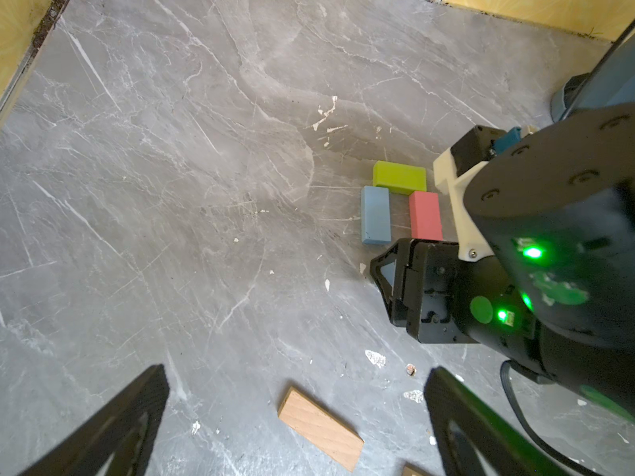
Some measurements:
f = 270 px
Operator: If the robot picked up the plain tan wood block near (301, 413), which horizontal direction would it need to carry it to reach the pink block near (422, 200)?
A) right
B) left
Robot: A
Operator: Is the gripper currently left of the green block near (399, 177)?
A) Yes
B) No
Robot: A
Operator: Which horizontal direction in the frame should the gripper slide to get away from the light blue block near (375, 195)?
A) left
B) right
Robot: A
